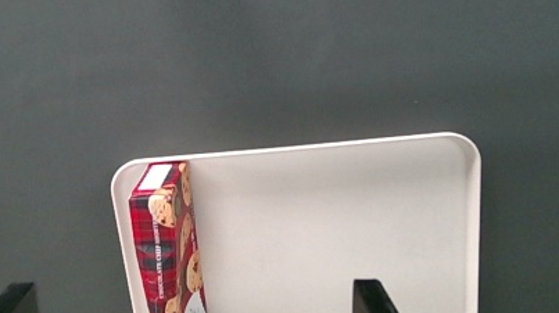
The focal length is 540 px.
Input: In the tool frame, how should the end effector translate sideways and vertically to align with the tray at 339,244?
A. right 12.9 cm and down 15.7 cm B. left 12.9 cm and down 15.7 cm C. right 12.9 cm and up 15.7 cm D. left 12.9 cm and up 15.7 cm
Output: A
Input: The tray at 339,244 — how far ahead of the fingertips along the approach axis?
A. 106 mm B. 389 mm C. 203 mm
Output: B
